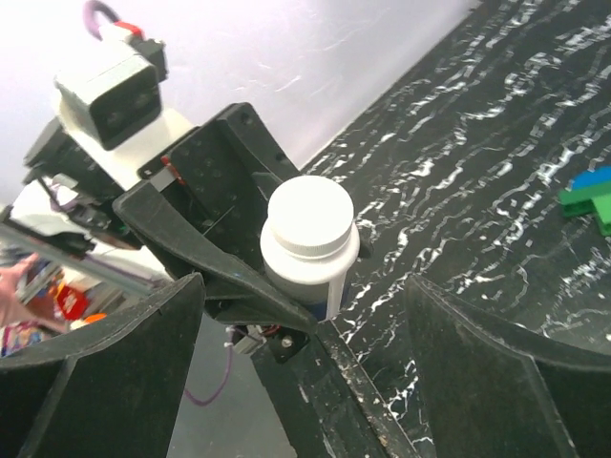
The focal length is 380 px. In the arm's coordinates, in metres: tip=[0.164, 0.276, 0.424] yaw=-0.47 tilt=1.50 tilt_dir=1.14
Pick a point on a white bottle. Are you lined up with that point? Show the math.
White bottle: pixel (310, 242)
Where the gripper would land if it went straight down: (489, 425)
Error right in the image ≈ 0.003 m
Error up in the image ≈ 0.019 m
Image right, in the arm's axes = (cos(yaw), sin(yaw)) = (cos(-0.47), sin(-0.47)) = (0.892, -0.453)
Image up, in the arm's axes = (-sin(yaw), cos(yaw)) = (0.453, 0.892)
Move = error right × image right + error up × image up = 0.003 × (0.892, -0.453) + 0.019 × (0.453, 0.892) = (0.011, 0.016) m
New position = tip + move = (0.164, 0.276) + (0.011, 0.016) = (0.175, 0.292) m
Distance to move = √(0.011² + 0.016²) = 0.019 m
Lined up (within 0.02 m)? 0.019 < 0.02, so yes
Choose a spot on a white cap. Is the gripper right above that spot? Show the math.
White cap: pixel (310, 209)
Where the gripper would land if it went straight down: (489, 425)
Error right in the image ≈ 0.004 m
Error up in the image ≈ 0.037 m
Image right, in the arm's axes = (cos(yaw), sin(yaw)) = (cos(-0.47), sin(-0.47)) = (0.892, -0.453)
Image up, in the arm's axes = (-sin(yaw), cos(yaw)) = (0.453, 0.892)
Move = error right × image right + error up × image up = 0.004 × (0.892, -0.453) + 0.037 × (0.453, 0.892) = (0.020, 0.031) m
New position = tip + move = (0.164, 0.276) + (0.020, 0.031) = (0.184, 0.307) m
Distance to move = √(0.020² + 0.031²) = 0.037 m
Lined up (within 0.02 m)? 0.037 ≥ 0.02, so no
